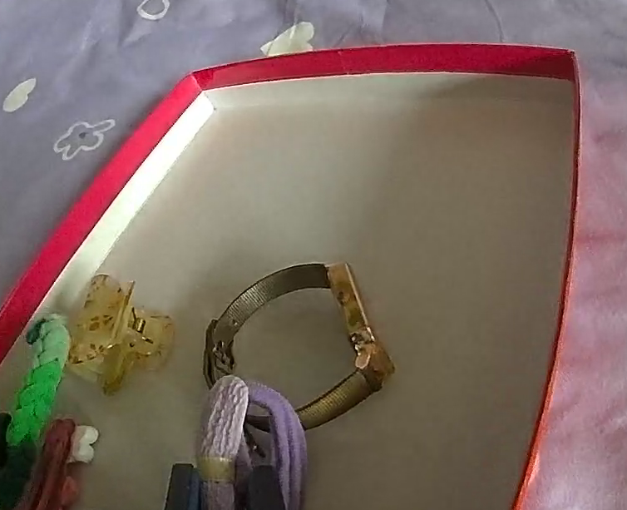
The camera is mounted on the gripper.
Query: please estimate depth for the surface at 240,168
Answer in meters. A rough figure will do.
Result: The surface at 240,168 sits about 0.25m away.
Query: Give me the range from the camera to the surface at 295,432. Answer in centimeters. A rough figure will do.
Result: I'd estimate 13cm.
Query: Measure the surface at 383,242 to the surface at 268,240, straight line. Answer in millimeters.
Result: Best guess: 49mm.
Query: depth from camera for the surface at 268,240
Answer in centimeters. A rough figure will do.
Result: Looks like 21cm.
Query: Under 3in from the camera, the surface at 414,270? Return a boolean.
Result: False
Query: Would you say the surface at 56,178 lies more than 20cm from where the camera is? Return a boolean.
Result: True
